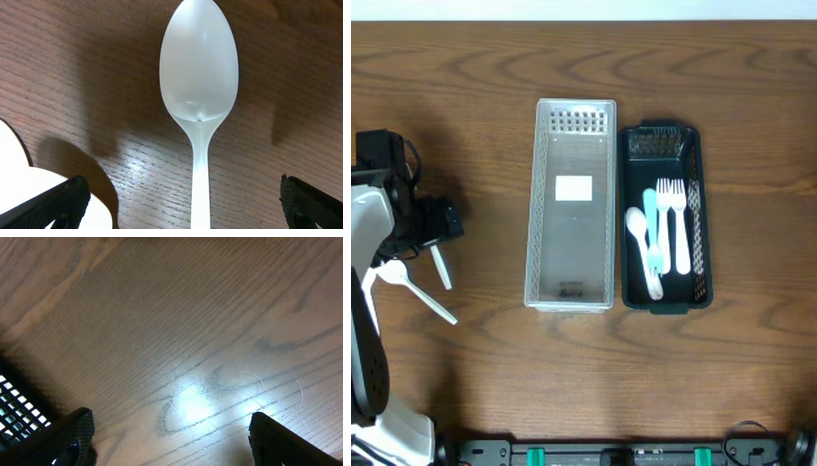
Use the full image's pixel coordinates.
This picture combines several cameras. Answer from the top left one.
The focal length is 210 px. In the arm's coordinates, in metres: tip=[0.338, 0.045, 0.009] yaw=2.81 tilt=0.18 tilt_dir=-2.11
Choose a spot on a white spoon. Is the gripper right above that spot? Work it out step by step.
White spoon: at (199, 70)
Where the gripper would land: (179, 165)
Gap right in the picture ≈ 0.010 m
Gap up in the picture ≈ 0.052 m
Picture right, in the arm's axes = (cos(yaw), sin(yaw)) = (cos(2.81), sin(2.81)) = (-0.946, 0.326)
Picture up, in the arm's axes = (-sin(yaw), cos(yaw)) = (-0.326, -0.946)
Move = gap right × picture right + gap up × picture up = 0.010 × (-0.946, 0.326) + 0.052 × (-0.326, -0.946) = (-0.026, -0.046) m
Target = tip + move = (0.338, 0.045) + (-0.026, -0.046) = (0.312, -0.001) m
Length of the move = √((-0.026)² + (-0.046)²) = 0.053 m
Lined up (within 0.02 m)? 0.053 ≥ 0.02, so no
